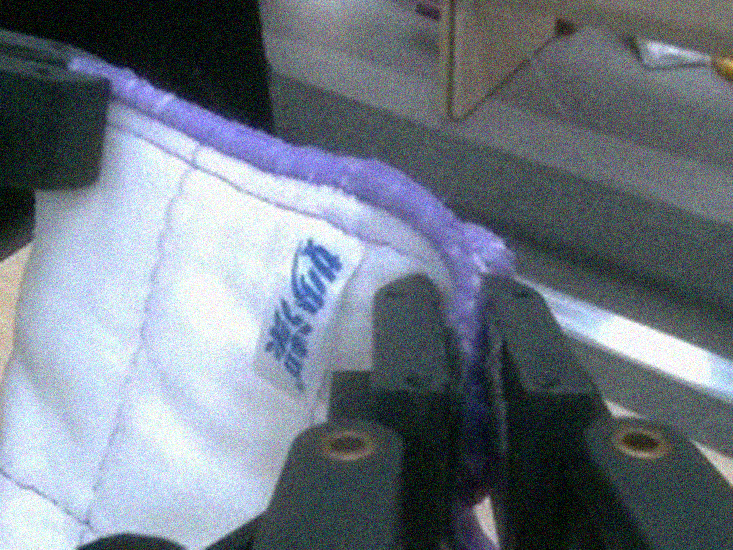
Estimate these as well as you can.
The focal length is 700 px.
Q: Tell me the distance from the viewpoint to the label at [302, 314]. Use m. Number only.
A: 0.12
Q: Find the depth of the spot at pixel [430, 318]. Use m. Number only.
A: 0.09
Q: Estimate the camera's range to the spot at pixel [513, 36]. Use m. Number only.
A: 1.83
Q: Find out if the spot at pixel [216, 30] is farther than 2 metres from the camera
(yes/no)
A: no
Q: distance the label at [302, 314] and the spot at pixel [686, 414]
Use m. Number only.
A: 1.17
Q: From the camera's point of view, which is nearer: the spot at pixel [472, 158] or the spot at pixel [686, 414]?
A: spot at pixel [686, 414]
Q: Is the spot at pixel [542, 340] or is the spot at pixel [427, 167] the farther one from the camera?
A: spot at pixel [427, 167]
